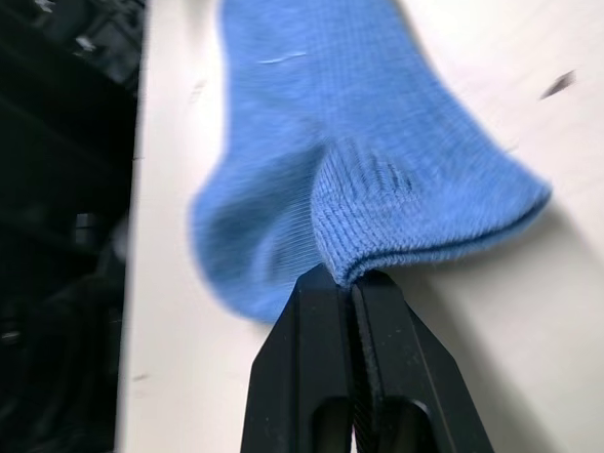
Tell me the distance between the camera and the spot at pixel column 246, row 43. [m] 0.170 m.
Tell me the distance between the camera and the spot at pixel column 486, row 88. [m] 0.102 m.
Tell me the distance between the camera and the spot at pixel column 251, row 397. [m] 0.060 m.
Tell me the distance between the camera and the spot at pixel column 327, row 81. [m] 0.133 m.
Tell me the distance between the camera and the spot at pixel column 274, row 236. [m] 0.113 m.
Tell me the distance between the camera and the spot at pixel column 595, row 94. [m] 0.086 m.
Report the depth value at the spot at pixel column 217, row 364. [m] 0.117 m.
